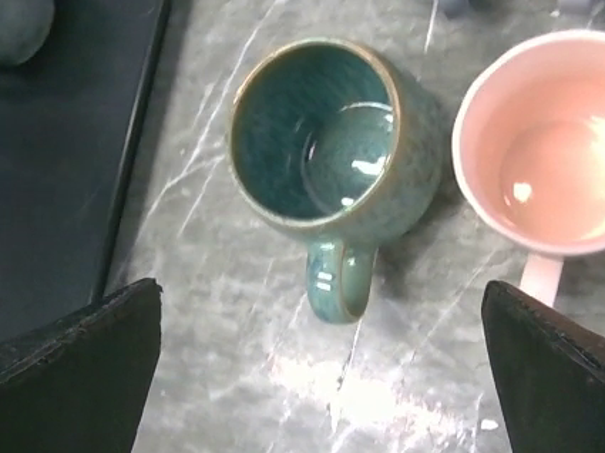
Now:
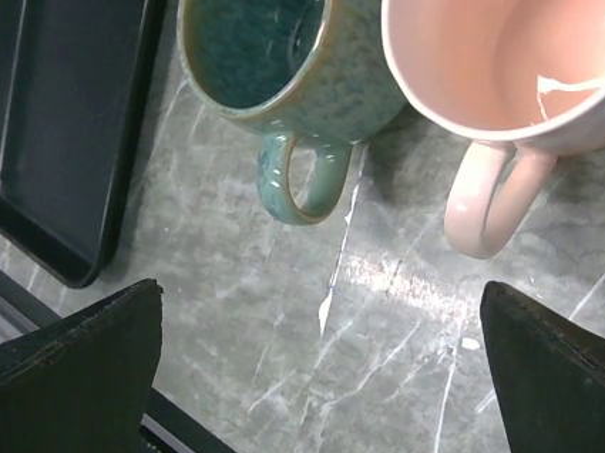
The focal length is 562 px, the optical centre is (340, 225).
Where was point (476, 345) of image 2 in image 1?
[494, 425]
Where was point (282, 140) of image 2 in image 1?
[330, 247]
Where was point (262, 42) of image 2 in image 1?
[281, 153]
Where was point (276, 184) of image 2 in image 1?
[326, 288]
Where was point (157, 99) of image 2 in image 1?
[137, 197]
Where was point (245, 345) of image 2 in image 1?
[245, 446]
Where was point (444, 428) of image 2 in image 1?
out of view
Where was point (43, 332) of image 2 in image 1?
on the gripper
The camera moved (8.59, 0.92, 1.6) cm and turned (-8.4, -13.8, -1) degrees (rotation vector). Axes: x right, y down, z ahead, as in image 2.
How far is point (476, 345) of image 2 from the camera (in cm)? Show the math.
Match in image 1: (494, 425)
Lens distortion: small
Without the rotation = (494, 425) rotated by (8.4, 13.8, 1) degrees = (639, 355)
Disparity in x = 639 - 476 = 163 px
Pixels from centre = 639 - 340 = 299 px
Depth = (focal length * move right - pixels from centre * move ahead) / disparity = (562 * 8.59 - 299 * 1.6) / 163 = (4827.58 - 478.4) / 163 = 4349.18 / 163 = 26.7 cm
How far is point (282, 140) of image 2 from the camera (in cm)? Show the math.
Match in image 1: (330, 247)
Lens distortion: small
Without the rotation = (330, 247) rotated by (8.4, 13.8, 1) degrees = (468, 164)
Disparity in x = 468 - 282 = 186 px
Pixels from centre = 468 - 340 = 128 px
Depth = (focal length * move right - pixels from centre * move ahead) / disparity = (562 * 8.59 - 128 * 1.6) / 186 = (4827.58 - 204.8) / 186 = 4622.78 / 186 = 24.9 cm
